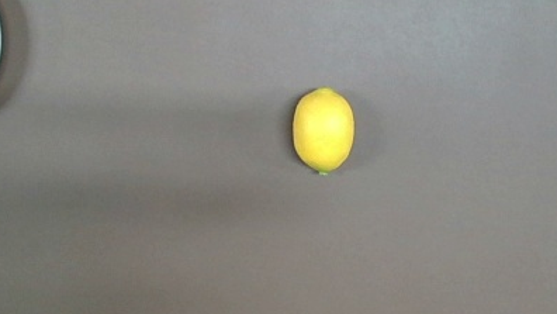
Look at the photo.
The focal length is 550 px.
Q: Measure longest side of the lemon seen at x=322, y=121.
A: Approximately 85 mm.
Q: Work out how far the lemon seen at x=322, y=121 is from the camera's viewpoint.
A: That's 524 mm.
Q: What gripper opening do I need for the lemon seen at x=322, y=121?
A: Just about 59 mm.
